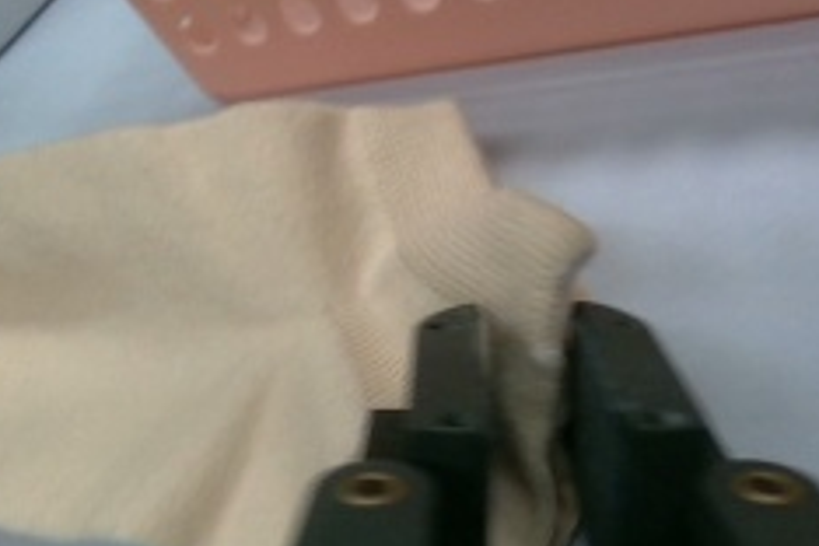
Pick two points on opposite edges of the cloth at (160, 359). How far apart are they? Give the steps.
True size ≈ 6.9 cm
Opposite edges: (133, 540), (196, 125)
Size in the image = √((196 - 133)² + (540 - 125)²) = 420 px
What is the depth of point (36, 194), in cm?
14.3
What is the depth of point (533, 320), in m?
0.099
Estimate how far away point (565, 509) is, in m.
0.089
